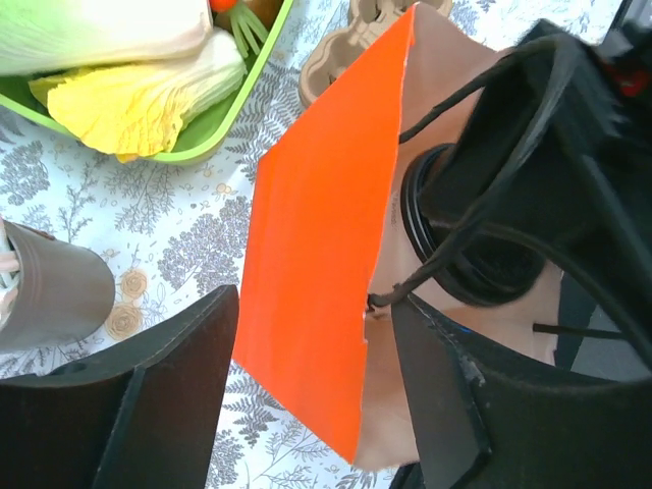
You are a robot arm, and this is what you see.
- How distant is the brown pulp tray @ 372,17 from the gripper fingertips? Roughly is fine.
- roughly 45 centimeters
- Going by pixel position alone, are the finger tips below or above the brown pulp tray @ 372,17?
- below
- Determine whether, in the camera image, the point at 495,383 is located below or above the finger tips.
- below
